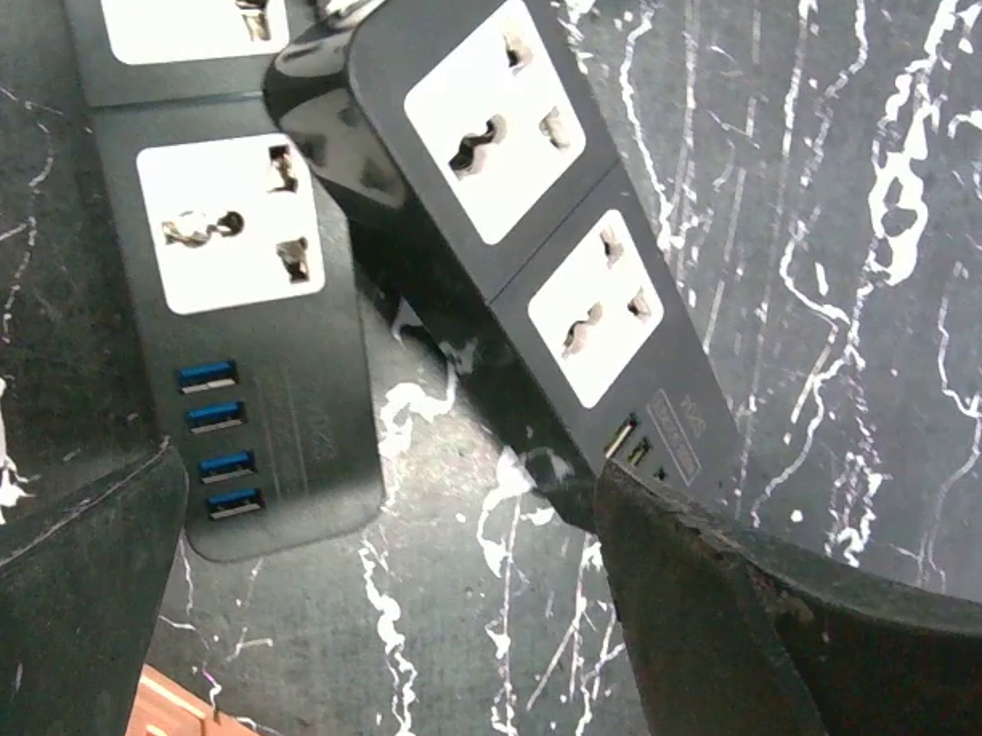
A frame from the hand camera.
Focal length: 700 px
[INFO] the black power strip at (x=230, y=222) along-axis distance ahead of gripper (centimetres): 3.8
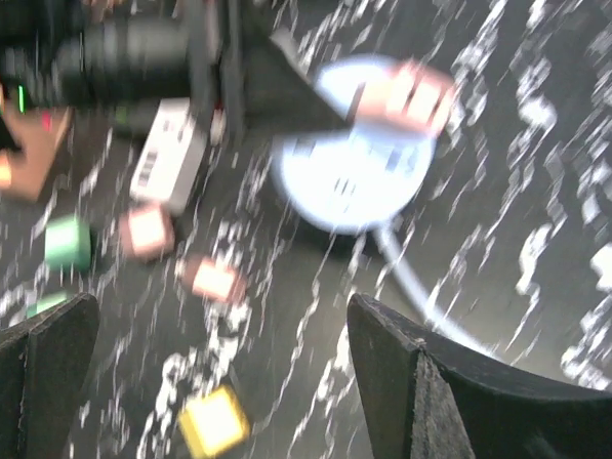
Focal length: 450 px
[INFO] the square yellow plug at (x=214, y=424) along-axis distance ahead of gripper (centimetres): 3.7
